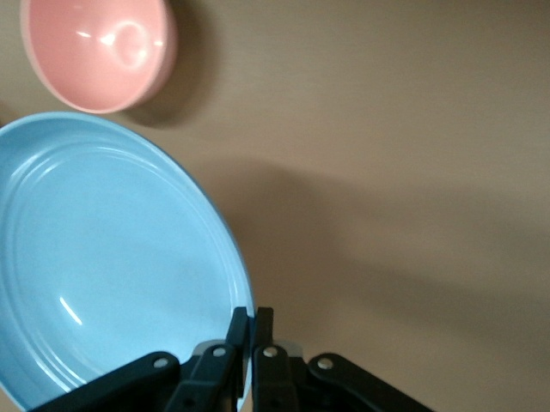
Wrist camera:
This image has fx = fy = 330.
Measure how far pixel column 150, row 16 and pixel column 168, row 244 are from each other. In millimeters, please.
About 227 mm
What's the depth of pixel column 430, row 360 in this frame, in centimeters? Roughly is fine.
About 32 cm
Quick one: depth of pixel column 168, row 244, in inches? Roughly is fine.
About 7 in
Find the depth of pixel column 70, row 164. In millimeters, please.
About 183 mm
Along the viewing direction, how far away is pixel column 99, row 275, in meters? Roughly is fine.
About 0.20 m
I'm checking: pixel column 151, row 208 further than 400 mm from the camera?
No
